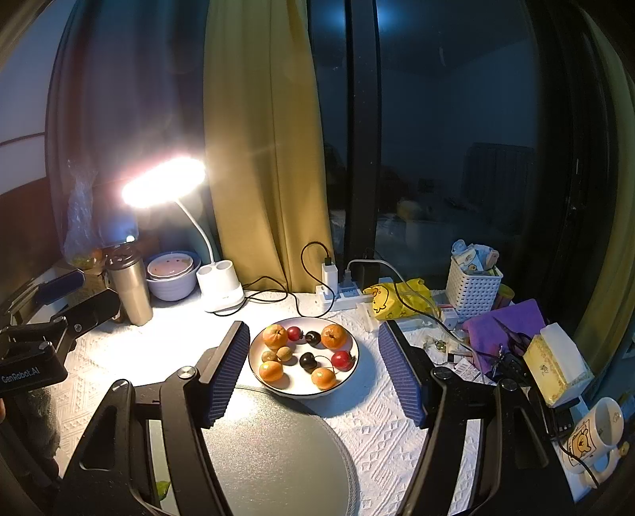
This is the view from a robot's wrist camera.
<question>State how much farther from the camera the surface at x=287, y=199 is than the surface at x=255, y=90. Answer in meters.</question>
<answer>0.118</answer>
<question>What's the z-distance of the surface at x=163, y=237 from the camera (meters)?</question>
<answer>0.576</answer>
<question>Is the surface at x=496, y=161 or the surface at x=332, y=417 the nearer one?</question>
<answer>surface at x=332, y=417</answer>
<question>Say how far the surface at x=163, y=237 is from the surface at x=287, y=199. Answer in meters.</question>
<answer>0.377</answer>
<question>Measure the surface at x=332, y=417 to the surface at x=496, y=161, straight line. Answer in meters.</question>
<answer>0.728</answer>
